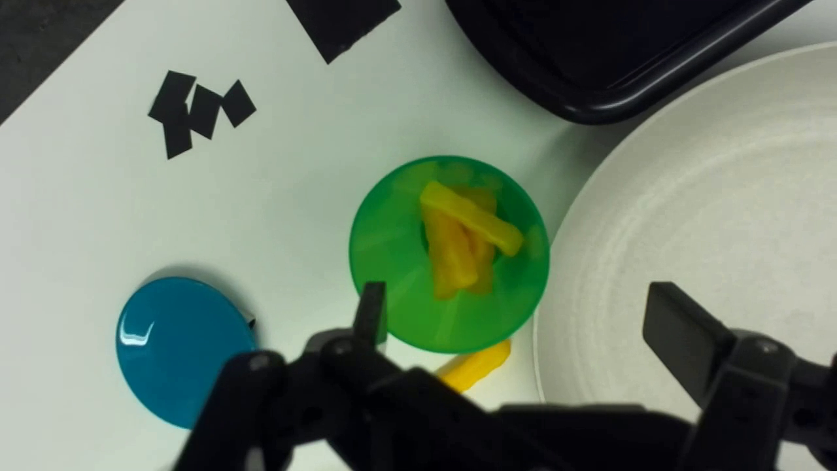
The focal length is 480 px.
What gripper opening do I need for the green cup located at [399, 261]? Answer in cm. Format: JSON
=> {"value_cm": 8.6}
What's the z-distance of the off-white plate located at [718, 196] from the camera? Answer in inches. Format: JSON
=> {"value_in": 9.0}
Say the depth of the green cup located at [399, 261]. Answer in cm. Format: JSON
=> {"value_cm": 22.4}
